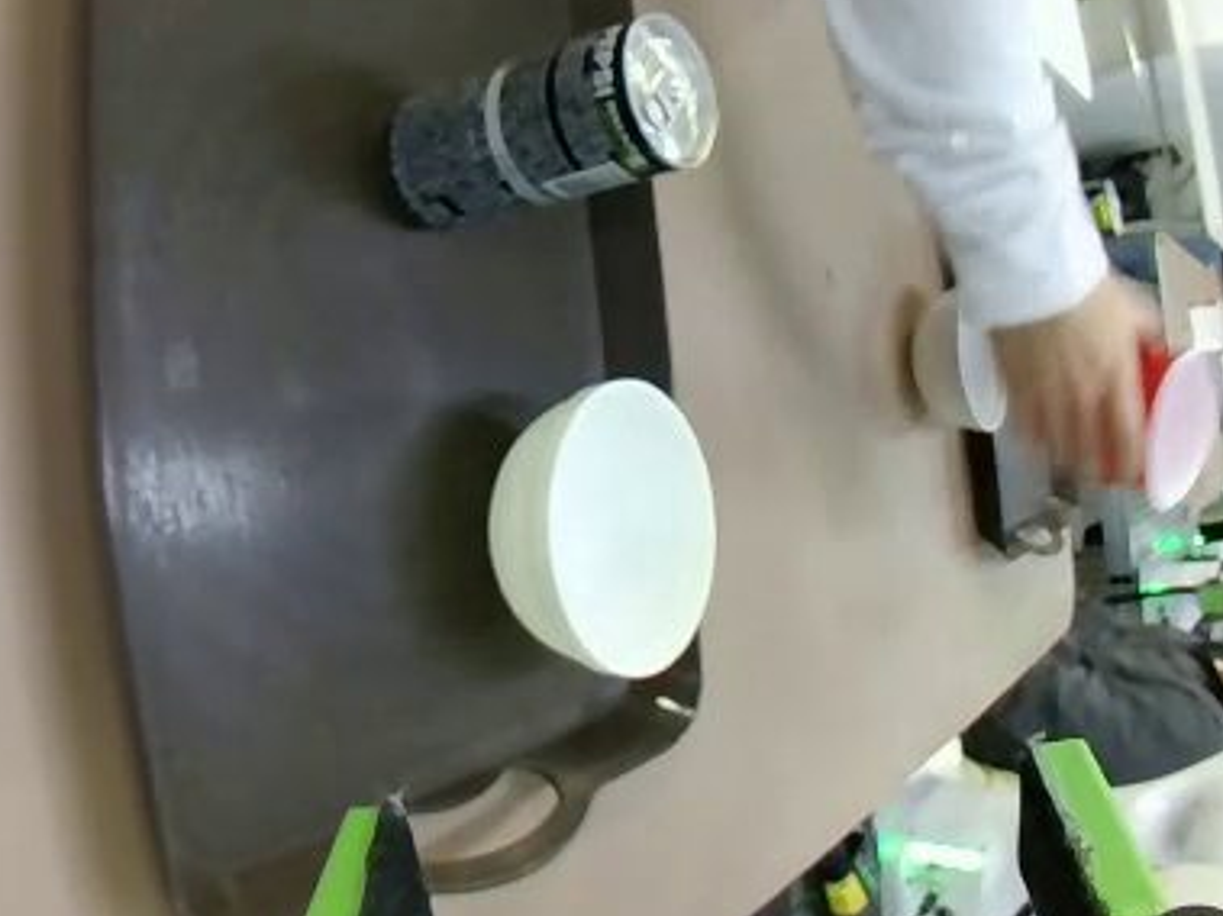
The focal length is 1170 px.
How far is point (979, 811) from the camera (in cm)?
108.7
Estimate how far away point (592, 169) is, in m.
0.373
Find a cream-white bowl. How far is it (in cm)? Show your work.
Pixel: (601, 498)
Endpoints: (601, 385), (601, 669)
Span in pixels = 669 - 385 = 284 px
Real span ≈ 10.2 cm
Depth = focal length * real span / span in pixels = 1170 * 10.2 / 284 = 42.0 cm
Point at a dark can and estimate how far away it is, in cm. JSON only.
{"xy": [611, 111], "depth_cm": 35.3}
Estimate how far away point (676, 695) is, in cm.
51.3
